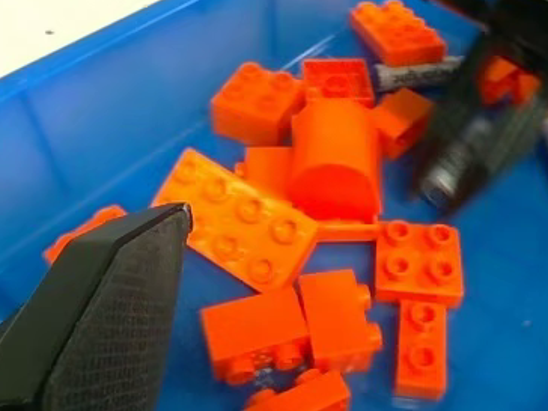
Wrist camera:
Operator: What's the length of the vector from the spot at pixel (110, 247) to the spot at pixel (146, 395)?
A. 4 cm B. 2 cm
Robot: B
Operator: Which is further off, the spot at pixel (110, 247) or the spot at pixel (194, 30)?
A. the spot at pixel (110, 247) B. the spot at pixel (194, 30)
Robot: B
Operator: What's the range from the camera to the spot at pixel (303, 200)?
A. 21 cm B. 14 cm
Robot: A
